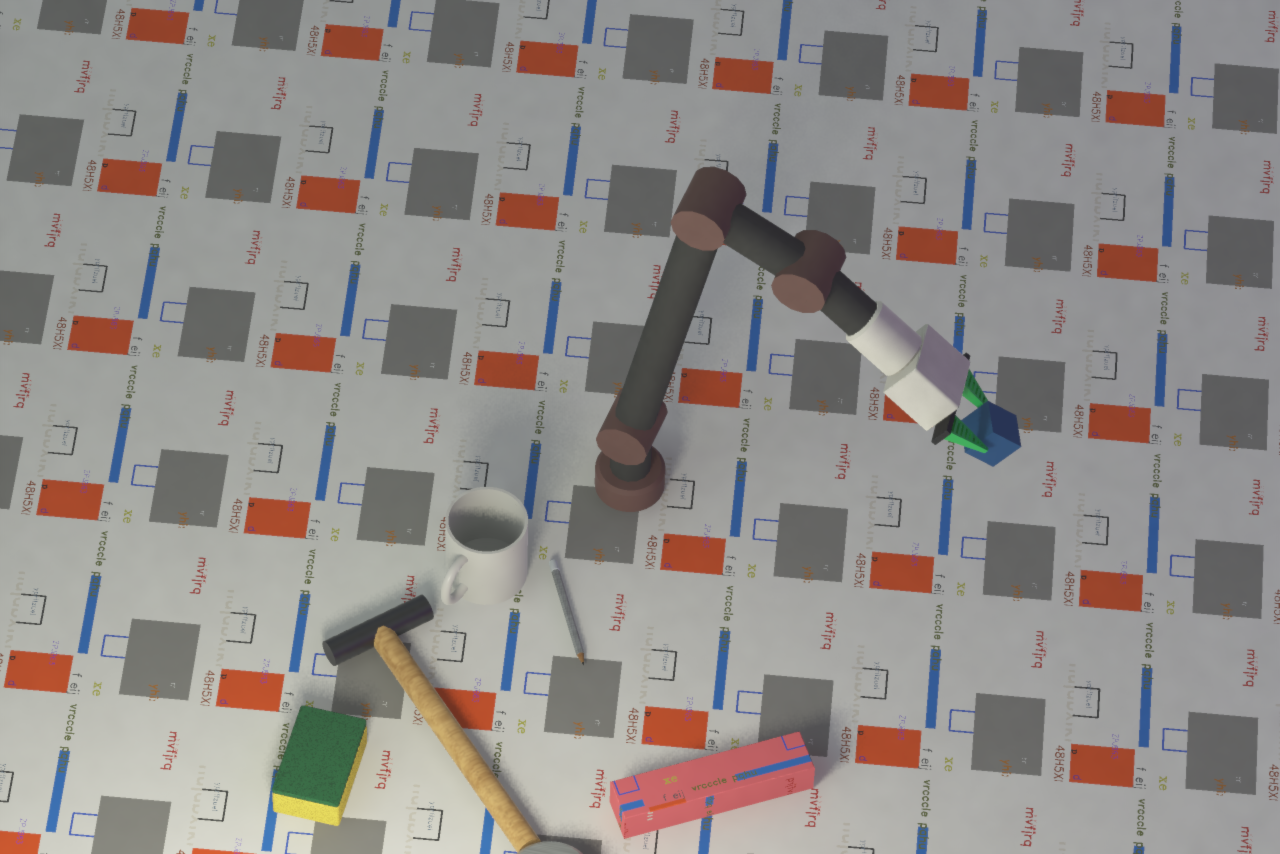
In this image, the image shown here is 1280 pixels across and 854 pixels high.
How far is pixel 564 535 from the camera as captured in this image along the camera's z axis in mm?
5723

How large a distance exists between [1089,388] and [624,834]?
72.1 cm

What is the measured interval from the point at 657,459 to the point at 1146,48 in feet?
2.54

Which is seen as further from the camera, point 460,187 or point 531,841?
point 460,187

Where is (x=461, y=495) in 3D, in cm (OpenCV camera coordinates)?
(-17.4, 6.7, 564.3)

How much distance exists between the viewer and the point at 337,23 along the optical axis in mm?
6112

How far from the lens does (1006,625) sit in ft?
18.61

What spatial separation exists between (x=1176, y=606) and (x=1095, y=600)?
80 mm

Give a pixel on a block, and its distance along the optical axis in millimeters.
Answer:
(993, 432), 5433 millimeters

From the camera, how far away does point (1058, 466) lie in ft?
18.99

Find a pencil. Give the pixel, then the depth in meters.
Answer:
(567, 610), 5.660 meters

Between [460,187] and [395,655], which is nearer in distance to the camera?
[395,655]

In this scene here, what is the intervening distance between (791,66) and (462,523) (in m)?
0.71

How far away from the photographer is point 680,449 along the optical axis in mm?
5789

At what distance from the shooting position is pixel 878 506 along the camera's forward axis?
5.75 m

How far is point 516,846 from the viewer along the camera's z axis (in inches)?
215.92

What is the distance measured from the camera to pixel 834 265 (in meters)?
5.38

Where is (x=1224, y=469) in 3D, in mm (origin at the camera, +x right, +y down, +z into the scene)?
(586, 43, 5790)
